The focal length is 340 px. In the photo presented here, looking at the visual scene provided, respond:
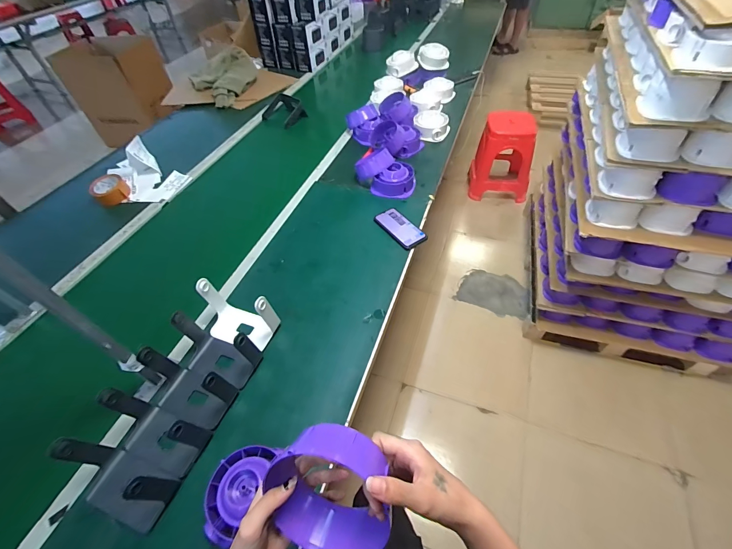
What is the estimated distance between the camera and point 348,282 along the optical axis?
87.9 cm

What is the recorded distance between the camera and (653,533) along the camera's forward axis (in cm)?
111.2

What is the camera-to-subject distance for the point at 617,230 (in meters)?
1.060

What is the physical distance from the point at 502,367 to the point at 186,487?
4.375ft

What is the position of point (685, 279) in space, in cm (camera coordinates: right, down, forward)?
(108.1, 1.8, 115.8)

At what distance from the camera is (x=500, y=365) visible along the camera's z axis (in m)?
1.559

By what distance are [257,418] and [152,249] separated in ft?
2.680

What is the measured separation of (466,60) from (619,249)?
1264 mm

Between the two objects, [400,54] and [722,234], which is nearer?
[722,234]

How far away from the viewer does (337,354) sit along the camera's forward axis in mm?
757

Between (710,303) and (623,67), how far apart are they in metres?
0.882

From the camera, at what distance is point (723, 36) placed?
68.7 cm

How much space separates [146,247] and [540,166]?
245.1 cm

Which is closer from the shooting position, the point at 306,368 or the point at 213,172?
the point at 306,368

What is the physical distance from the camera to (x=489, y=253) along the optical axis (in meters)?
2.022

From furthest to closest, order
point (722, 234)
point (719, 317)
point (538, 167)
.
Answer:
point (538, 167) > point (719, 317) > point (722, 234)

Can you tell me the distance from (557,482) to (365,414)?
2.427 ft

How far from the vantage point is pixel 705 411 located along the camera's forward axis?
149.5 cm

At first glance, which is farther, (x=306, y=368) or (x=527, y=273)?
(x=527, y=273)

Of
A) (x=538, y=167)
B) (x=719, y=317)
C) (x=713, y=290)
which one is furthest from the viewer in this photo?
(x=538, y=167)

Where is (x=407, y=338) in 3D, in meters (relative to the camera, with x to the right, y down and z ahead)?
(0.202, 0.313, 1.662)

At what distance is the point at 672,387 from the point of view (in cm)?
151.9

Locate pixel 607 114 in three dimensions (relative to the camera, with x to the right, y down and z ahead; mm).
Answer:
(756, -501, 1072)
